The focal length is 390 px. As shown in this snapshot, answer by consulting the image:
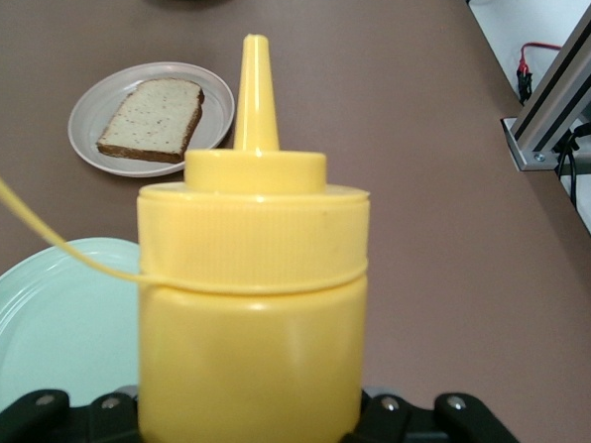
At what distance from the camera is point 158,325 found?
0.277 feet

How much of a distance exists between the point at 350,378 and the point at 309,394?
15 millimetres

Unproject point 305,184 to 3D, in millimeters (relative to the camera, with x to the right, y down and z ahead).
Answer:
(2, -9, 90)

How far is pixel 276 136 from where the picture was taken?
10.0 centimetres

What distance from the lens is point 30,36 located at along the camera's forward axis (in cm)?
59.7

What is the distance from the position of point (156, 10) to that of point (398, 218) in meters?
0.54

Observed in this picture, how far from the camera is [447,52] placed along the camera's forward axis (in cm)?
58.3

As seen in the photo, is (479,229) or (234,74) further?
(234,74)

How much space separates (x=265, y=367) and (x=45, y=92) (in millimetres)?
594

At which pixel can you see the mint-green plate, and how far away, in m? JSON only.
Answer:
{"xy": [42, 332], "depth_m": 0.331}

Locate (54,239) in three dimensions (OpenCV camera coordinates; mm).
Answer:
(-239, 18, 374)

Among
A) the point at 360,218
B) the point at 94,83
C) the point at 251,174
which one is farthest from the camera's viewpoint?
the point at 94,83

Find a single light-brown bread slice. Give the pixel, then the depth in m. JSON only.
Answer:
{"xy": [154, 117], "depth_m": 0.471}

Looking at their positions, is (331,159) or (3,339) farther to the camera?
(331,159)

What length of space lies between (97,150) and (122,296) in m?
0.20

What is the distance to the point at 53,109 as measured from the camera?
1.652 ft

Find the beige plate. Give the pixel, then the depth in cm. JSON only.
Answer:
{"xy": [90, 123], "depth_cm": 46.6}

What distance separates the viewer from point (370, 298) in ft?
1.19

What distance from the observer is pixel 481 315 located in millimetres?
354

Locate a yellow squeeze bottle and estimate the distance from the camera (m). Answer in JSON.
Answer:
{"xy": [253, 311], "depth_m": 0.080}

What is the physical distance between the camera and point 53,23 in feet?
2.02
